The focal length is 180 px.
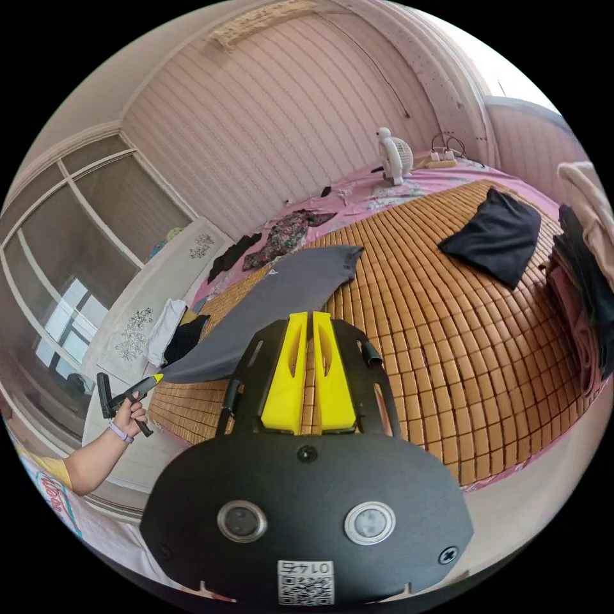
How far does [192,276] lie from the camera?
54.39 inches

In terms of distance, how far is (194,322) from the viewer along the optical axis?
2.726 ft

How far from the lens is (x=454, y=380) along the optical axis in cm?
20.7

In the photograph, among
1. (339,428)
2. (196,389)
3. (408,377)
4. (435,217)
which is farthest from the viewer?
(196,389)

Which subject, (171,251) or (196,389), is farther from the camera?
(171,251)

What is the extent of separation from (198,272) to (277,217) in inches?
34.45

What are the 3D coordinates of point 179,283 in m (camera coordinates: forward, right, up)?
(1.261, -1.063, 0.233)

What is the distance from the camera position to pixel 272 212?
1.69 m

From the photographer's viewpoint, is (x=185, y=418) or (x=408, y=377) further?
(x=185, y=418)

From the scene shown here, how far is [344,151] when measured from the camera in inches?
47.55

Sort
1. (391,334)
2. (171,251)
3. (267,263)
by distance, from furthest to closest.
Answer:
(171,251) > (267,263) > (391,334)

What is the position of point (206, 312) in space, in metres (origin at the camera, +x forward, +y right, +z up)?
(1.010, -0.627, -0.003)

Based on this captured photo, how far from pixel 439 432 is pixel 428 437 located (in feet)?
0.06

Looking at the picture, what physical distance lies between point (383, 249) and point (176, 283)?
1.51 m

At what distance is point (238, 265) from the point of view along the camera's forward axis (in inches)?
48.07

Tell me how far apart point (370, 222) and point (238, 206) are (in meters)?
1.62

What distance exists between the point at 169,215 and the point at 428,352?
2.44 m

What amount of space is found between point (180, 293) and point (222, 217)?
1.02 m

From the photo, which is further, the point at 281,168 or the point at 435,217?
the point at 281,168

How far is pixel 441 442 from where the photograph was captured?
16.8 centimetres

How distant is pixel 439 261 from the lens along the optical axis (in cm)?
34.6

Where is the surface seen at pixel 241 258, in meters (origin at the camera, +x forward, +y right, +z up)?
(1.301, -0.514, 0.408)

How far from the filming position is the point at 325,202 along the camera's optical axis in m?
1.07
